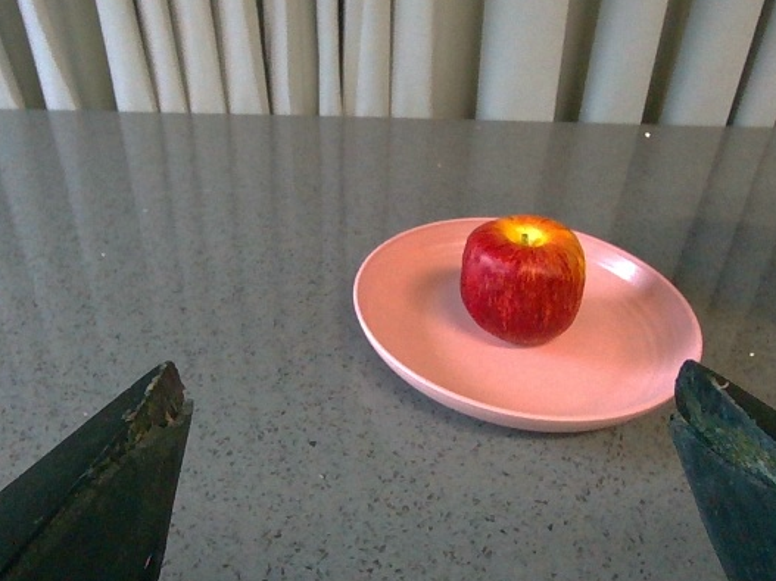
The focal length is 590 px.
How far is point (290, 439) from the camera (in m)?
0.282
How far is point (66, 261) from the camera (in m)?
0.420
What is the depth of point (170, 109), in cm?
72.3
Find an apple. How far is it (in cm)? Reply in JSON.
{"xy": [524, 278], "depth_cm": 30.1}
